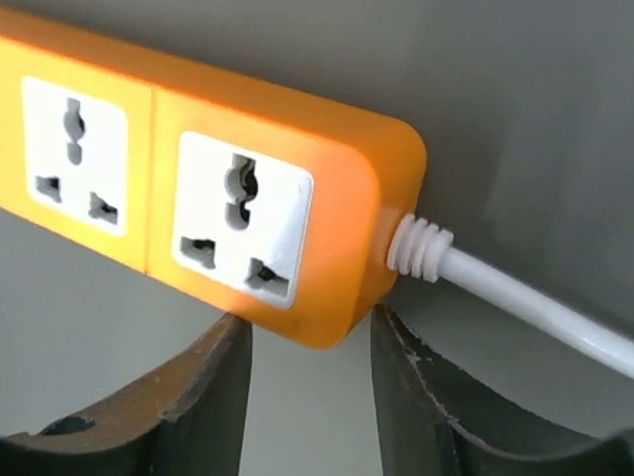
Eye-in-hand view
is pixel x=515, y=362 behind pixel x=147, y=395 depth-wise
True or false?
true

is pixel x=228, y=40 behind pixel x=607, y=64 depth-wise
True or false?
true

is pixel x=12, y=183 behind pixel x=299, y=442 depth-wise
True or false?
false

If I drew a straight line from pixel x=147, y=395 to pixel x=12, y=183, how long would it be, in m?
About 0.097 metres.

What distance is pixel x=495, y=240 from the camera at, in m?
About 0.130 metres.

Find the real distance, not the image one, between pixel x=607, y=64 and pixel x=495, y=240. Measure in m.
~0.044 metres

